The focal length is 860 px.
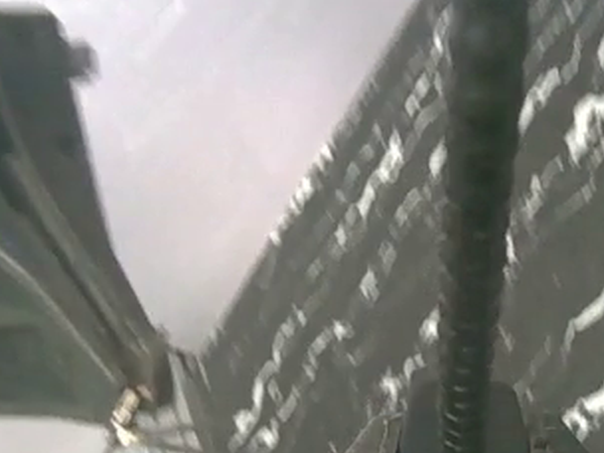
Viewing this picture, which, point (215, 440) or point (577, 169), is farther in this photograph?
point (215, 440)

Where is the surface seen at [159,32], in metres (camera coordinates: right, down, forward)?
(-0.104, -0.147, 0.720)

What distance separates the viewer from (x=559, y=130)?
460mm

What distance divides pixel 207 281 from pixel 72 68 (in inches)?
22.05

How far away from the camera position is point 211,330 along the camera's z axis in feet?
2.380

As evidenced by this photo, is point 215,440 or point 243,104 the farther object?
point 243,104

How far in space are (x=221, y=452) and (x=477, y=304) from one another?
0.573 metres

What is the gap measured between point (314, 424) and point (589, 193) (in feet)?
0.777

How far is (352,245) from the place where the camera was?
587 millimetres

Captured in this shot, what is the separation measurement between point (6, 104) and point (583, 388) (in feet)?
0.894

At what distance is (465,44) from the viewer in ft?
0.253

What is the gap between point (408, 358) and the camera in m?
0.497

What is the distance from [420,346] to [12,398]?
1.026 feet

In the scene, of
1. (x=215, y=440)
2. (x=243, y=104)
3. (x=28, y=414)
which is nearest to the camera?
(x=28, y=414)

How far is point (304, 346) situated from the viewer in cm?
59.4

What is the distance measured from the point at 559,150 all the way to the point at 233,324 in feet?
1.066

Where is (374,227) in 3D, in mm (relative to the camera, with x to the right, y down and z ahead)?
(49, 1, 574)

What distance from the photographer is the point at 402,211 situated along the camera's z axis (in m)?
0.554

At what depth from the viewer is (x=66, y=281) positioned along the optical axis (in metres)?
0.205

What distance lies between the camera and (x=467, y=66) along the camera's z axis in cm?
7.8

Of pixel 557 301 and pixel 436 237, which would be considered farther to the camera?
pixel 436 237

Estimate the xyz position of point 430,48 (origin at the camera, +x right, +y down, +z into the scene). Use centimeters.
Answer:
(8.9, -12.0, 59.4)

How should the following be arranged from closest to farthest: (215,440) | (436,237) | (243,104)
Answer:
(436,237) → (215,440) → (243,104)
